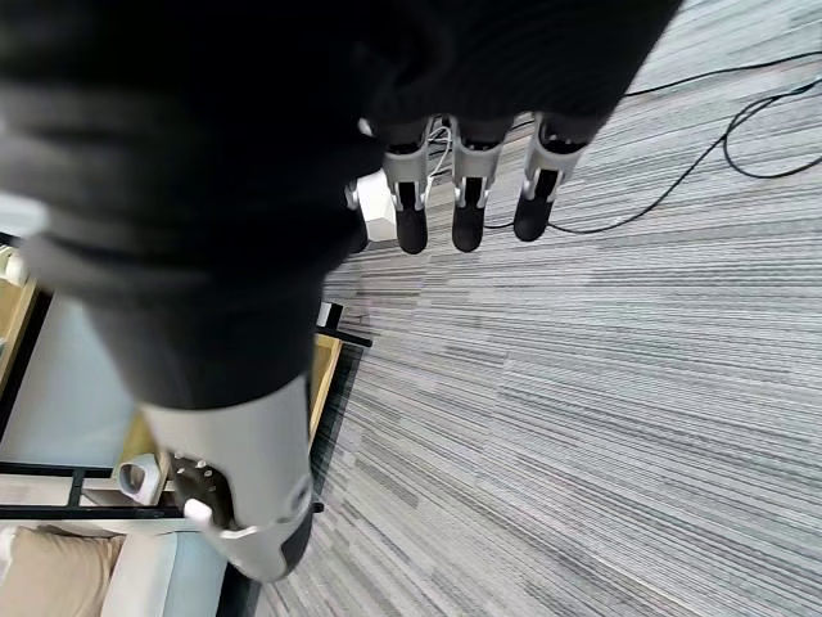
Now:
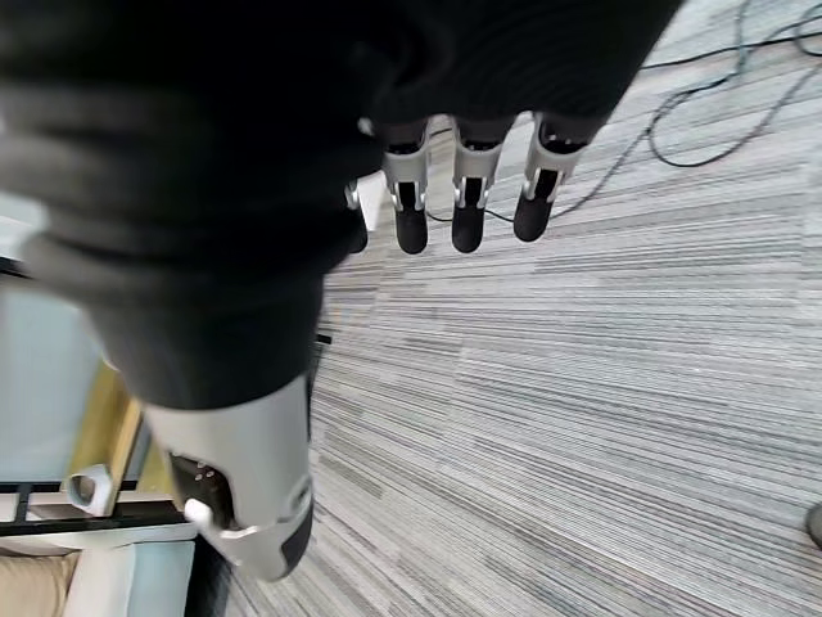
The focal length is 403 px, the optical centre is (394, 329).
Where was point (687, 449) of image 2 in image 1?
[760, 487]
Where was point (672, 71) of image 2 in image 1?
[749, 76]
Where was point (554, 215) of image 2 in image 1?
[611, 224]
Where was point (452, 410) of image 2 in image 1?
[494, 424]
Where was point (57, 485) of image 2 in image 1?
[108, 471]
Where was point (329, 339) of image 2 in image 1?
[369, 343]
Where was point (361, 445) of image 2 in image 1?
[398, 452]
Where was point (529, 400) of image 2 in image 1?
[579, 420]
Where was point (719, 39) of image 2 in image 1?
[803, 42]
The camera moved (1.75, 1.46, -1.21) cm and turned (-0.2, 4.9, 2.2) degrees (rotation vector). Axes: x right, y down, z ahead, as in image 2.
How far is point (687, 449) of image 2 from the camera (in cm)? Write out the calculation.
Match in image 1: (760, 487)
Lens distortion: small
Corrected for the turn = (760, 487) rotated by (0.2, -4.9, -2.2) degrees = (706, 462)
Shift in x = 706 - 687 = 19 px
Pixels from centre = 706 - 394 = 312 px
Depth = (focal length * move right - pixels from centre * move ahead) / shift = (403 * 1.75 - 312 * (-1.21)) / 19 = (705.25 - (-377.52)) / 19 = 1082.77 / 19 = 57.0 cm
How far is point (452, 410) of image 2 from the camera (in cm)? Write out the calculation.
Match in image 1: (494, 424)
Lens distortion: small
Corrected for the turn = (494, 424) rotated by (0.2, -4.9, -2.2) degrees = (461, 418)
Shift in x = 461 - 452 = 9 px, too small to triangulate
Estimated depth ≈ 86.7 cm
